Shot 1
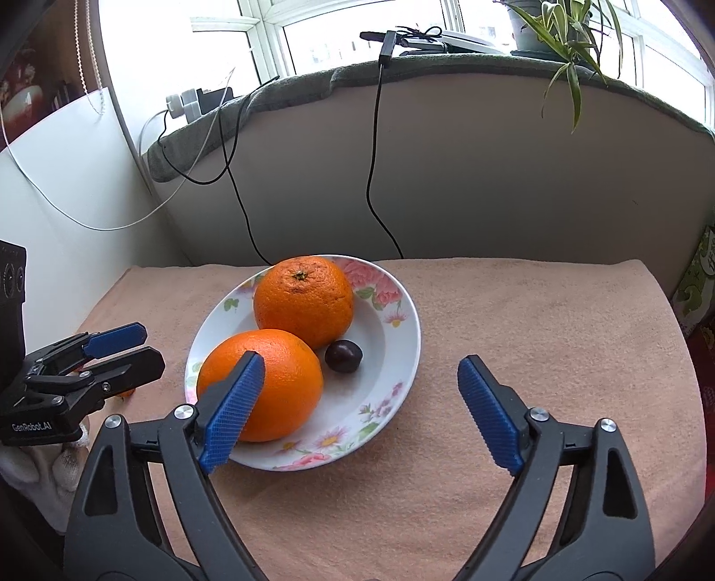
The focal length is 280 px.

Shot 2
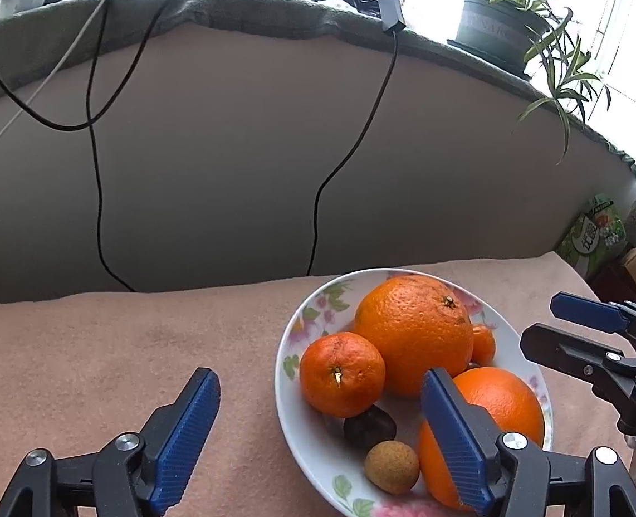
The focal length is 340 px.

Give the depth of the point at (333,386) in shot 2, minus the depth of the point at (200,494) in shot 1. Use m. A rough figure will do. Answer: 0.10m.
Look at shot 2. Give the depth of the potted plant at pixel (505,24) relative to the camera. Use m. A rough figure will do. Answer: 0.35m.
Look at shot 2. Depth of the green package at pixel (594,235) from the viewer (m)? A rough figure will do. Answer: 0.61m.
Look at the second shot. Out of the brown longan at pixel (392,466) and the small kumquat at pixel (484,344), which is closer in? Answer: The brown longan.
